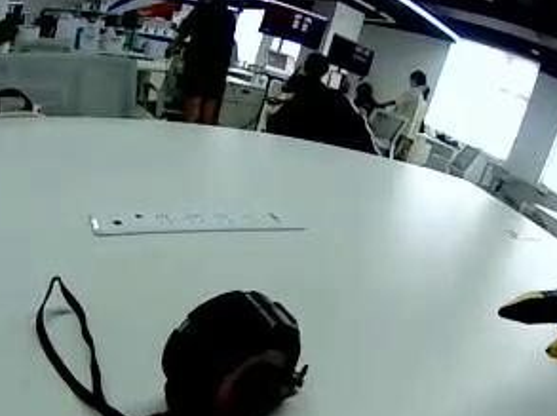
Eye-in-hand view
what is distance of the surface at (14, 308) to the camera
Answer: That's 27.0 centimeters.
Estimate the camera's range to the surface at (481, 94).
Answer: The surface at (481, 94) sits about 569.7 centimeters away.
Tell me how far into the scene the surface at (249, 16) sits, measured from the camera.
Answer: Roughly 634.2 centimeters from the viewpoint.
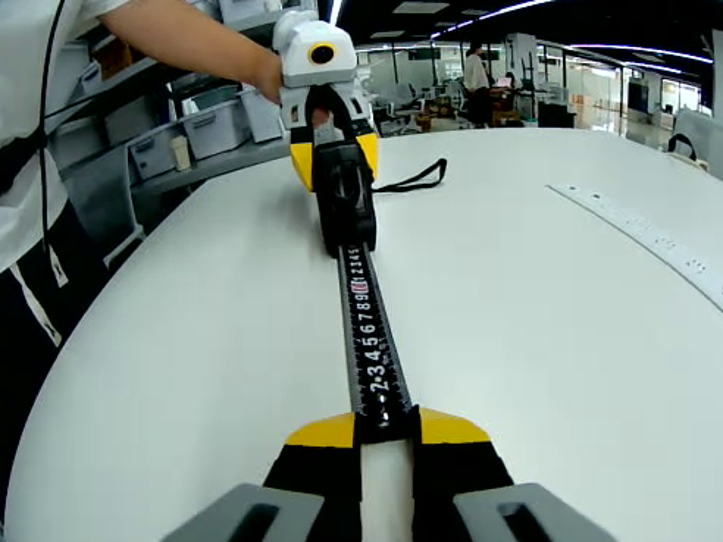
what is distance of the surface at (196, 434) to the camera
Answer: That's 12.9 centimeters.
Estimate the camera's range to the surface at (456, 312).
Answer: The surface at (456, 312) sits about 17.9 centimeters away.
Tell me how far into the scene the surface at (202, 147) sits, measured from the camera.
Answer: Roughly 128.0 centimeters from the viewpoint.
